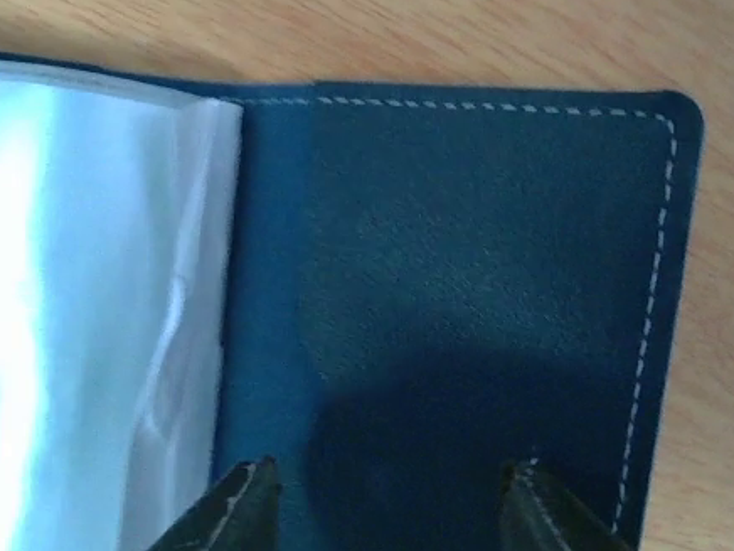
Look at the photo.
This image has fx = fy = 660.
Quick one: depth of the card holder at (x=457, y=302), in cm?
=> 12.3
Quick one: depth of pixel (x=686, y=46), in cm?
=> 12.8
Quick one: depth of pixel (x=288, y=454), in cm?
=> 12.7
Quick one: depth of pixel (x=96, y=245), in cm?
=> 10.2
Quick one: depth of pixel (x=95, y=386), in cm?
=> 10.5
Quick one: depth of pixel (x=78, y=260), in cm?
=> 10.1
